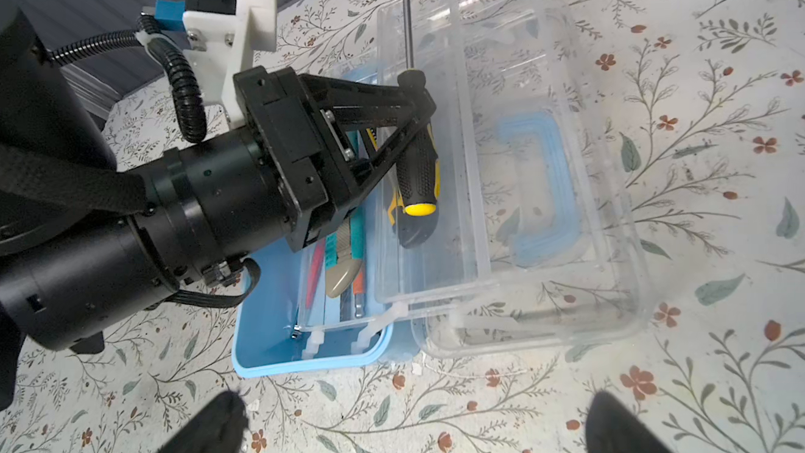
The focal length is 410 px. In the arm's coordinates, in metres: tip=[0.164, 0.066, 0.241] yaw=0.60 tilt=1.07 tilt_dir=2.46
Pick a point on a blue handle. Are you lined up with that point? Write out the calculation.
Blue handle: at (559, 179)
Where the gripper would land if it went straight down: (573, 426)
Offset right in the picture ≈ 0.023 m, after correcting for the viewing angle (in raw pixels, the point is left of the landing spot)
Offset up in the picture ≈ 0.172 m
Picture right, in the arm's axes = (cos(yaw), sin(yaw)) = (cos(0.60), sin(0.60)) = (0.825, 0.565)
Picture up, in the arm's axes = (-sin(yaw), cos(yaw)) = (-0.565, 0.825)
Move = offset right × picture right + offset up × picture up = 0.023 × (0.825, 0.565) + 0.172 × (-0.565, 0.825) = (-0.078, 0.155) m
Target = tip + move = (0.164, 0.066) + (-0.078, 0.155) = (0.086, 0.221) m
Distance to move = √((-0.078)² + 0.155²) = 0.174 m
Lined up (within 0.02 m)? 0.174 ≥ 0.02, so no
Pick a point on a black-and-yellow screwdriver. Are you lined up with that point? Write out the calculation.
Black-and-yellow screwdriver: at (418, 173)
Where the gripper would land if it went straight down: (573, 426)
Offset right in the picture ≈ -0.046 m
Offset up in the picture ≈ 0.127 m
Picture right, in the arm's axes = (cos(yaw), sin(yaw)) = (cos(0.60), sin(0.60)) = (0.825, 0.565)
Picture up, in the arm's axes = (-sin(yaw), cos(yaw)) = (-0.565, 0.825)
Move = offset right × picture right + offset up × picture up = -0.046 × (0.825, 0.565) + 0.127 × (-0.565, 0.825) = (-0.110, 0.079) m
Target = tip + move = (0.164, 0.066) + (-0.110, 0.079) = (0.054, 0.145) m
Distance to move = √((-0.110)² + 0.079²) = 0.135 m
Lined up (within 0.02 m)? 0.135 ≥ 0.02, so no
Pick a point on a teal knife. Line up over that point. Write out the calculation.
Teal knife: at (342, 258)
Where the gripper would land if it went straight down: (573, 426)
Offset right in the picture ≈ -0.132 m
Offset up in the picture ≈ 0.105 m
Picture right, in the arm's axes = (cos(yaw), sin(yaw)) = (cos(0.60), sin(0.60)) = (0.825, 0.565)
Picture up, in the arm's axes = (-sin(yaw), cos(yaw)) = (-0.565, 0.825)
Move = offset right × picture right + offset up × picture up = -0.132 × (0.825, 0.565) + 0.105 × (-0.565, 0.825) = (-0.168, 0.012) m
Target = tip + move = (0.164, 0.066) + (-0.168, 0.012) = (-0.004, 0.078) m
Distance to move = √((-0.168)² + 0.012²) = 0.168 m
Lined up before moving (within 0.02 m)? 0.168 ≥ 0.02, so no
